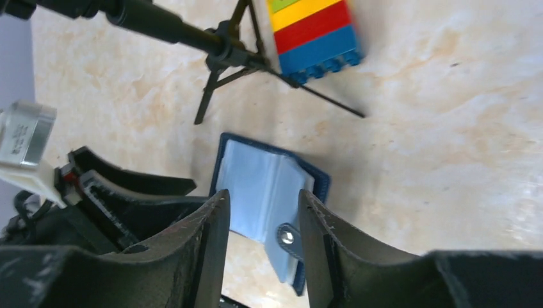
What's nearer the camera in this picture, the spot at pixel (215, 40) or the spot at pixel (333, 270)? the spot at pixel (333, 270)
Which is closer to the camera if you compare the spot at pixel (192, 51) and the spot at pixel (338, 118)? the spot at pixel (338, 118)
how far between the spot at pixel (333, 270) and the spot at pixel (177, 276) 3.8 cm
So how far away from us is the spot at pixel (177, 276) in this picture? 6.1 cm
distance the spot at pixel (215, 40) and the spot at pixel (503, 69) 20.1 cm
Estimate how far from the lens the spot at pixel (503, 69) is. 18.6 cm
